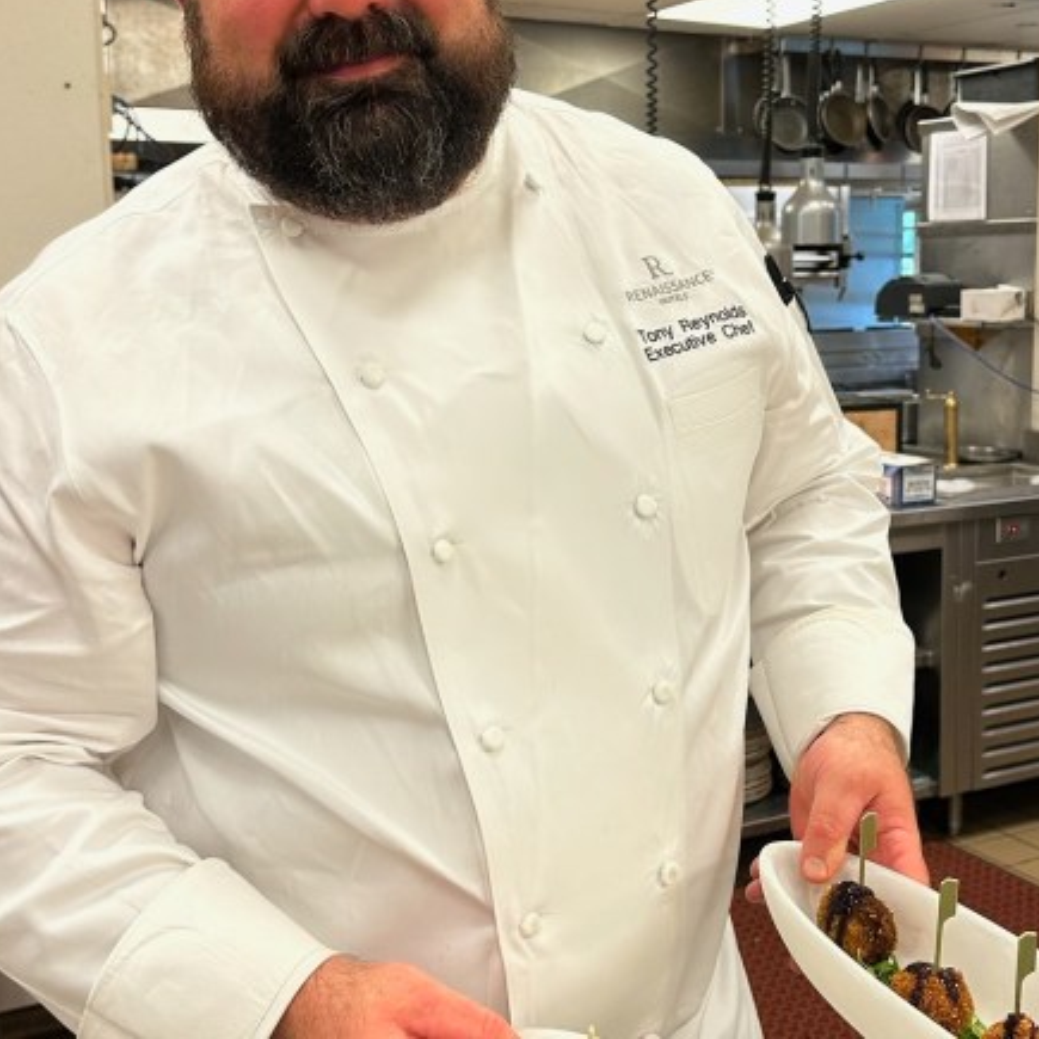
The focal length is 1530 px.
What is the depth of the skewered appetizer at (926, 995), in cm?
121.2
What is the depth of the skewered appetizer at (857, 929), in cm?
127.9
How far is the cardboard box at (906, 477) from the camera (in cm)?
403.9
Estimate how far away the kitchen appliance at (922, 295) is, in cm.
489.1
